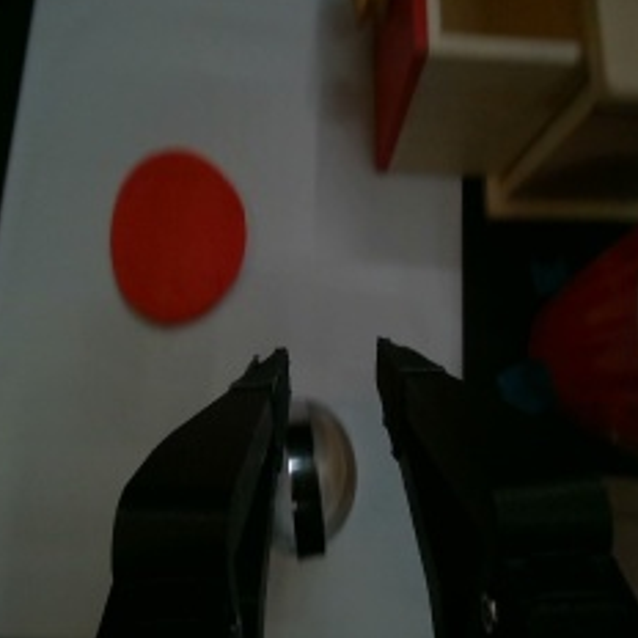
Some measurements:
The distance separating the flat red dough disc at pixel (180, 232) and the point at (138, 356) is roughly 2.4 inches.
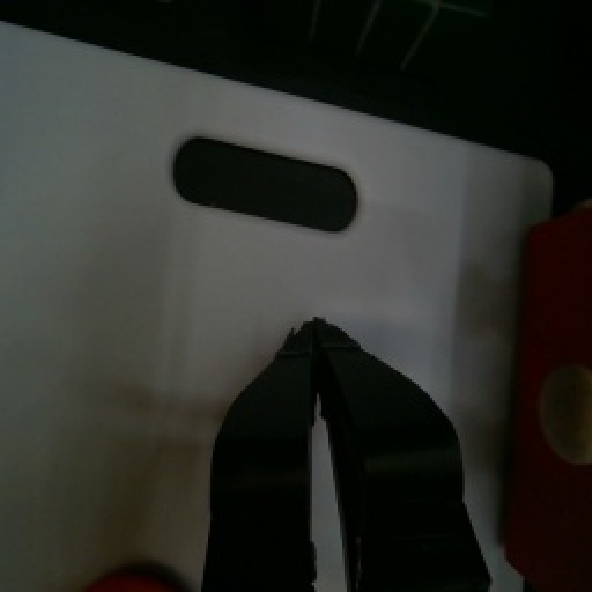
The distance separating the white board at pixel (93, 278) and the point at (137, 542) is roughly 3.7 inches.
